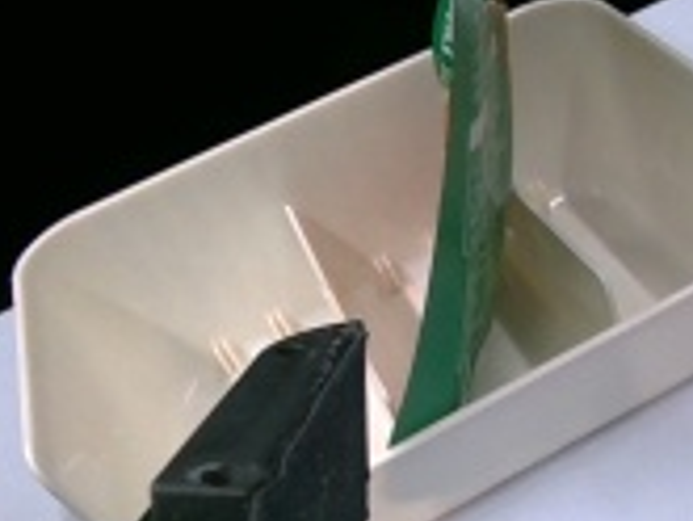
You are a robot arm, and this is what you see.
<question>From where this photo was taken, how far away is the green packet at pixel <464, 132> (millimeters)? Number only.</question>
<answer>228</answer>
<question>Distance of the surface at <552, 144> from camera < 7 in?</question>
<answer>no</answer>
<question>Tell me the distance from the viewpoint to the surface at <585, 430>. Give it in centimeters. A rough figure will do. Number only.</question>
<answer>30</answer>
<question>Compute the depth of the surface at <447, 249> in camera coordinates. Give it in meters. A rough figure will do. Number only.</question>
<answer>0.24</answer>
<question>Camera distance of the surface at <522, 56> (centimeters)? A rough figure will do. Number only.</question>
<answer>38</answer>
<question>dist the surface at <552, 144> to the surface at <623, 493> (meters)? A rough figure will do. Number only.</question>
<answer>0.17</answer>
